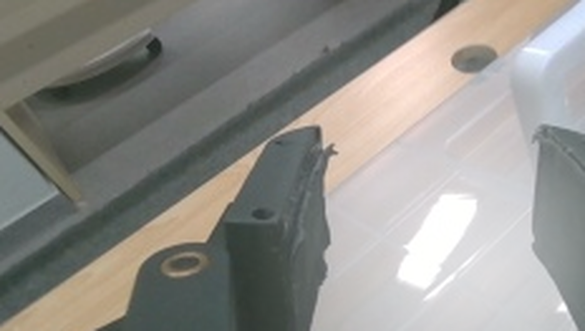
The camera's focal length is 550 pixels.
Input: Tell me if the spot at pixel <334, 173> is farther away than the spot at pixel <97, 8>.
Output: No
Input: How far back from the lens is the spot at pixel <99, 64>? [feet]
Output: 6.2
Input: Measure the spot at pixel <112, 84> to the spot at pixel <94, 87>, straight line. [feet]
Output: 0.2
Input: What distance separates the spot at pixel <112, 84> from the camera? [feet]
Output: 6.4
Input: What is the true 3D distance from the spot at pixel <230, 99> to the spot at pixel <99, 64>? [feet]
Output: 1.7
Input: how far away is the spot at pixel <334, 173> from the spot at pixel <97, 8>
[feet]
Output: 3.5
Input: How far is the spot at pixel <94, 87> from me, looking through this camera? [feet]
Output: 6.5
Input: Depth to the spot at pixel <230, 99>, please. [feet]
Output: 5.5
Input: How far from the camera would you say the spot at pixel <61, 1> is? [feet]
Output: 4.3
